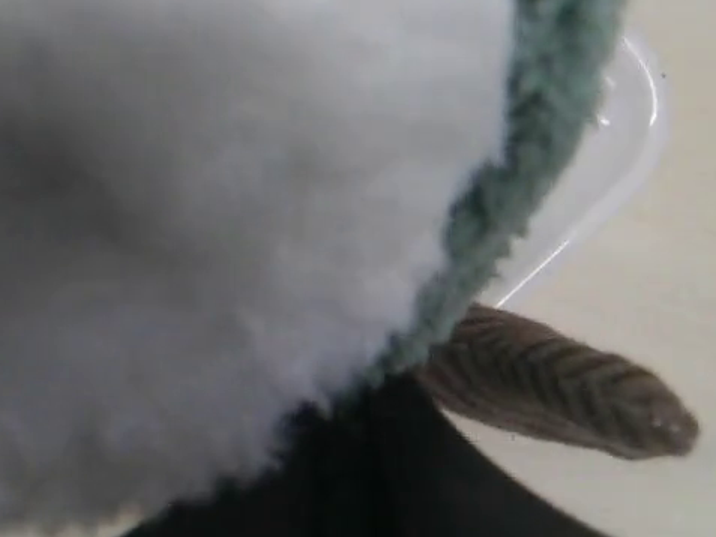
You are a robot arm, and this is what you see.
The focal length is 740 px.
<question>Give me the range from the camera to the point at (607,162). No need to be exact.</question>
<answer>10 inches</answer>
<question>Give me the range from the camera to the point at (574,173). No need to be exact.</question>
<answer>10 inches</answer>
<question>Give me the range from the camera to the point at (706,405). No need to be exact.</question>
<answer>10 inches</answer>
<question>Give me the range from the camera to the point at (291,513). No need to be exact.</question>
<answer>3 inches</answer>
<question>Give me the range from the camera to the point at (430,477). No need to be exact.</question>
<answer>3 inches</answer>
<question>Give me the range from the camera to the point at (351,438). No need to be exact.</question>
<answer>4 inches</answer>
